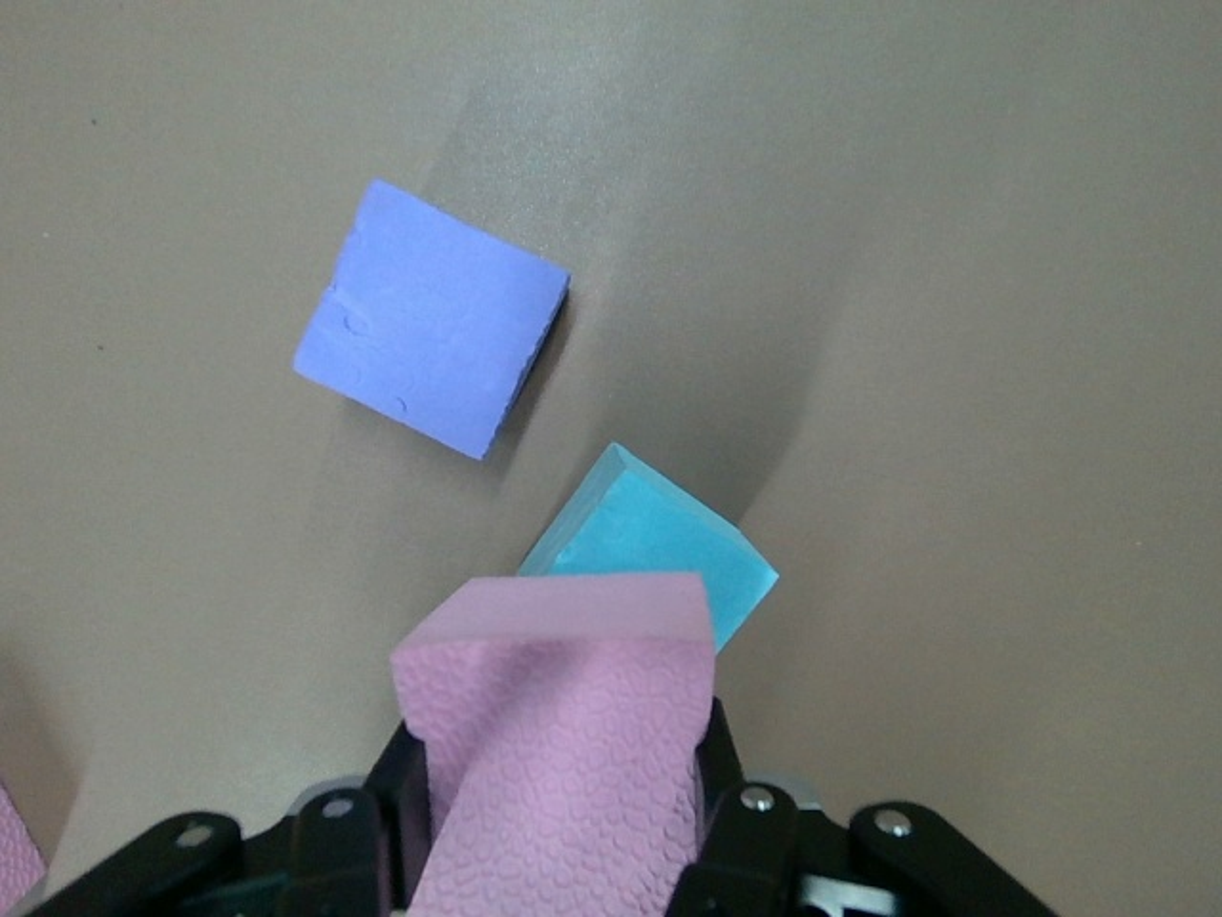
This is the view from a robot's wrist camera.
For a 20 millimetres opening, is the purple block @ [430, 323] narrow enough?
no
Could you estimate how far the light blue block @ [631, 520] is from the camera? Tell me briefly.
It's about 219 millimetres away.
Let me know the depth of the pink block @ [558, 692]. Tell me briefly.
It's about 136 millimetres away.
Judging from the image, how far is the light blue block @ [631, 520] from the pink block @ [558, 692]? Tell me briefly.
Around 88 millimetres.
